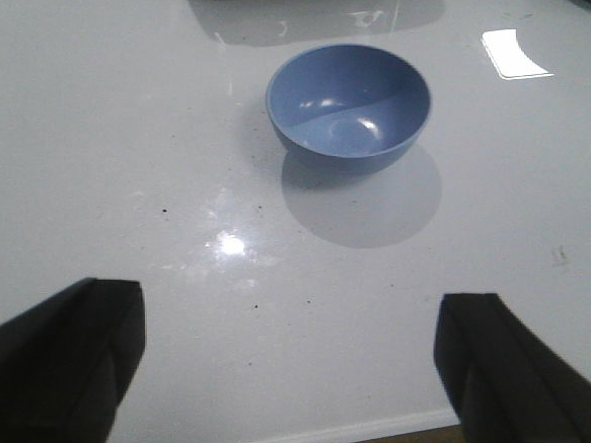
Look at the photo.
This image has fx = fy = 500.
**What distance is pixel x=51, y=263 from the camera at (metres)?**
Approximately 0.387 metres

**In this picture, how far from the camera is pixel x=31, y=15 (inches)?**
Approximately 22.5 inches

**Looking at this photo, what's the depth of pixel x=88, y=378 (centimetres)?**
Approximately 7.9 centimetres

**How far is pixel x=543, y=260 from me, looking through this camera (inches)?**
Approximately 14.8 inches

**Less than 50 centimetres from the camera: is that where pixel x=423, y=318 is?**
Yes

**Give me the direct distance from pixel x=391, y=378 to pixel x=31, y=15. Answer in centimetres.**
Approximately 55.5 centimetres

